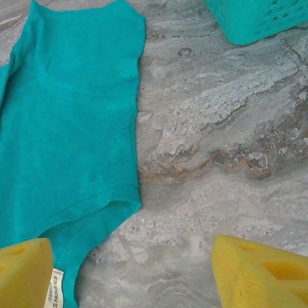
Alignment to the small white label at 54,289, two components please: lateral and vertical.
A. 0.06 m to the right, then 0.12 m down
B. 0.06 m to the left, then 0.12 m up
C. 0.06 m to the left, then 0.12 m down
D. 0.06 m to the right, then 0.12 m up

C

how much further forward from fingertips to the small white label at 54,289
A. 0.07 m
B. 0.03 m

A

